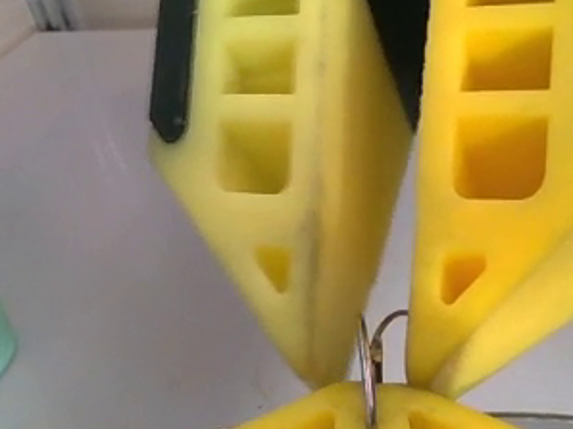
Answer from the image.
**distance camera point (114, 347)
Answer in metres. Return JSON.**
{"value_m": 0.409}

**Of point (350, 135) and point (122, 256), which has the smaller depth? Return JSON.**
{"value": "point (350, 135)"}

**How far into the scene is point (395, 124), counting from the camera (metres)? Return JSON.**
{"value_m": 0.133}

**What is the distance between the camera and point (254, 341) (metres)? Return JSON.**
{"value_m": 0.390}

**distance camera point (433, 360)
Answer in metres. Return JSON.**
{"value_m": 0.088}

